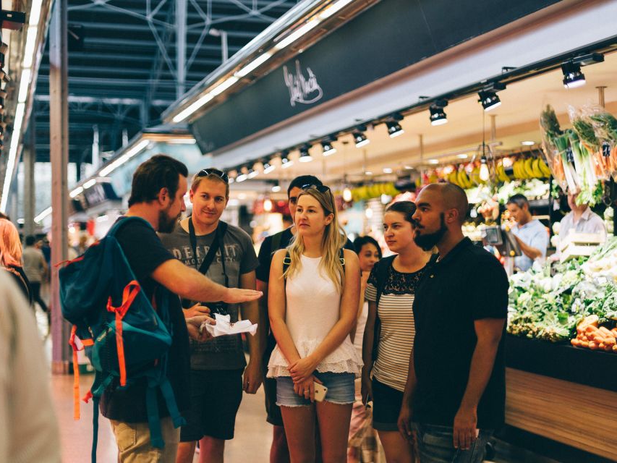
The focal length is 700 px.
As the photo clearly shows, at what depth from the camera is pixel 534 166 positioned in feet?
26.9

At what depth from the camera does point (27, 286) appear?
492 centimetres

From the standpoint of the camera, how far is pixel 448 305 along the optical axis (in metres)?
2.66

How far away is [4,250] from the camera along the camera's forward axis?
15.8 feet

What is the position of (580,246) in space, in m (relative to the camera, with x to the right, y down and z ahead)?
(2.17, 0.12, 5.59)

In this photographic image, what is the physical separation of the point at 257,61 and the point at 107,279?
21.5ft

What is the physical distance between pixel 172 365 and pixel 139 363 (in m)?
0.21

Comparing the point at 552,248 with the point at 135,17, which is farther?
the point at 135,17

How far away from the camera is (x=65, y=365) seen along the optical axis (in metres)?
8.01

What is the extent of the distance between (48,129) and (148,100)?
10700 millimetres

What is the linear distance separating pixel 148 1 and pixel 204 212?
12833mm

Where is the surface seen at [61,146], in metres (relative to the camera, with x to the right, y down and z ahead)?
(-2.82, -0.97, 7.98)

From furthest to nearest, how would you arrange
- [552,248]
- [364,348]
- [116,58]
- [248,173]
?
[116,58]
[248,173]
[552,248]
[364,348]

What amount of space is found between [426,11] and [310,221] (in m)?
3.35

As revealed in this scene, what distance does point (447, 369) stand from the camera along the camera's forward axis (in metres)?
2.65

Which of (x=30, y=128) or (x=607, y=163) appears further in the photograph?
(x=30, y=128)

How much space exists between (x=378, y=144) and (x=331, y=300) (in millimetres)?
6843

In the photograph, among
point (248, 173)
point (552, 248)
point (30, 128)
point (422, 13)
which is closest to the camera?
point (422, 13)

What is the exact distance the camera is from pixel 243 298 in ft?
8.56

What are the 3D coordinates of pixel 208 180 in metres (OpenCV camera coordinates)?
(-0.47, -0.24, 3.29)

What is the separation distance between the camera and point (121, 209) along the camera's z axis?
72.2 feet

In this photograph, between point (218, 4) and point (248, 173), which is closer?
point (248, 173)

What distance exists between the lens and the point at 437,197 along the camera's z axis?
2.83m
